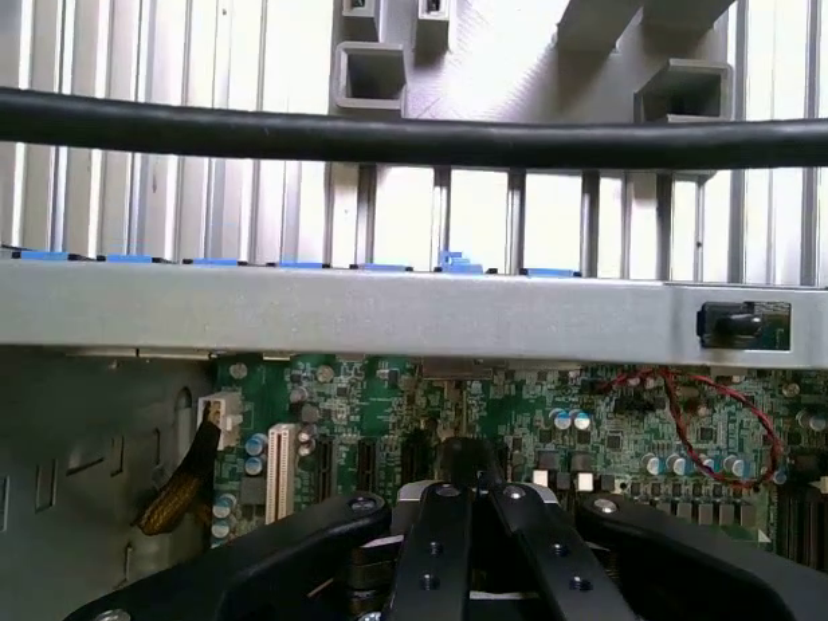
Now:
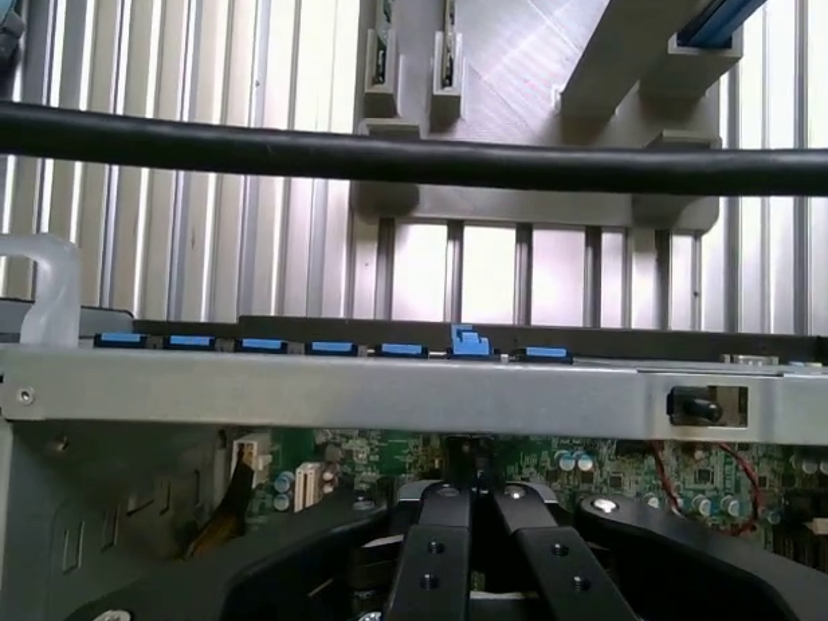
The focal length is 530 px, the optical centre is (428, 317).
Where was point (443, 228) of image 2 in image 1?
[429, 172]
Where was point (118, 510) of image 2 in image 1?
[56, 466]
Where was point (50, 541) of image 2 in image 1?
out of view
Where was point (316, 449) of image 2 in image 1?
[290, 409]
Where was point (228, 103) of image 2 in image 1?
[191, 30]
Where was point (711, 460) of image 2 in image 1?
[714, 418]
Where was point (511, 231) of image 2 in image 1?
[503, 176]
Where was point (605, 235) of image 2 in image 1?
[604, 179]
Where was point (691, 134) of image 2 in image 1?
[699, 63]
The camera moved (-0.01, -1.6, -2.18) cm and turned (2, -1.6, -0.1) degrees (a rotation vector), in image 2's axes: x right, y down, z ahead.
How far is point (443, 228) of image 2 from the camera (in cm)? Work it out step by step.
Same point in image 1: (429, 172)
Lens distortion: small
With the camera's turn undone = (429, 172) rotated by (-2, 1.6, 0.1) degrees = (444, 192)
Disparity in y = 192 - 228 = -36 px
Pixels from centre = 192 - 317 = -125 px
Depth = (focal length × move down - pixels from centre × move ahead) / disparity = (530 × (-1.6) - (-125) × (-2.18)) / (-36) = (-848 - 272.5) / (-36) = -1120.5 / (-36) = 31.1 cm
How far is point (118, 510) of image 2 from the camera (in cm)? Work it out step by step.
Same point in image 1: (56, 466)
Lens distortion: small
With the camera's turn undone = (56, 466) rotated by (-2, 1.6, 0.1) degrees = (74, 482)
Disparity in x = 74 - 118 = -44 px
Pixels from centre = 74 - 428 = -354 px
Depth = (focal length × move right - pixels from centre × move ahead) / disparity = (530 × (-0.01) - (-354) × (-2.18)) / (-44) = (-5.3 - 771.72) / (-44) = -777.02 / (-44) = 17.7 cm
